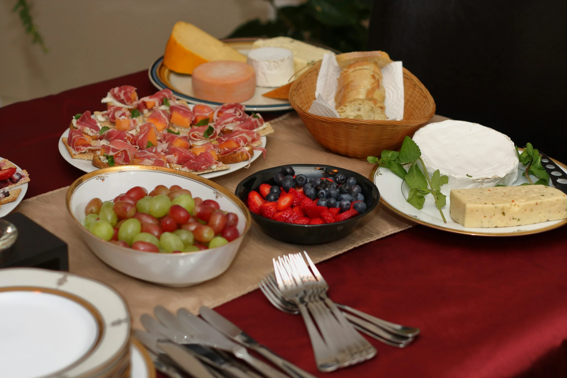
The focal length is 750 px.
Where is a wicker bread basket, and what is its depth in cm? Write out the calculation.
Location: (362, 130)
Edge pixels: (299, 116), (428, 119)
Size in pixels = sqrt((428 - 299)**2 + (119 - 116)**2) = 129 px
True size ~ 20.7 cm
Depth = focal length * true size / size in pixels = 750 * 20.7 / 129 = 120.3 cm
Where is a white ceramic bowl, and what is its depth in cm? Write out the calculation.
Location: (153, 260)
Edge pixels: (68, 191), (235, 255)
Size in pixels = sqrt((235 - 68)**2 + (255 - 191)**2) = 179 px
True size ~ 21.2 cm
Depth = focal length * true size / size in pixels = 750 * 21.2 / 179 = 88.8 cm
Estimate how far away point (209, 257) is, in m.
0.85
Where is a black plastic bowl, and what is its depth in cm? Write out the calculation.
Location: (308, 229)
Edge pixels: (236, 194), (373, 208)
Size in pixels = sqrt((373 - 236)**2 + (208 - 194)**2) = 138 px
True size ~ 17.7 cm
Depth = focal length * true size / size in pixels = 750 * 17.7 / 138 = 96.2 cm
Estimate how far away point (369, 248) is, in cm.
99.2
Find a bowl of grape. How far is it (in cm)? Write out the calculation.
Location: (158, 223)
Edge pixels: (66, 199), (241, 240)
Size in pixels = sqrt((241 - 66)**2 + (240 - 199)**2) = 180 px
True size ~ 21.6 cm
Depth = focal length * true size / size in pixels = 750 * 21.6 / 180 = 90.0 cm
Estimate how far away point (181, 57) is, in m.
1.59
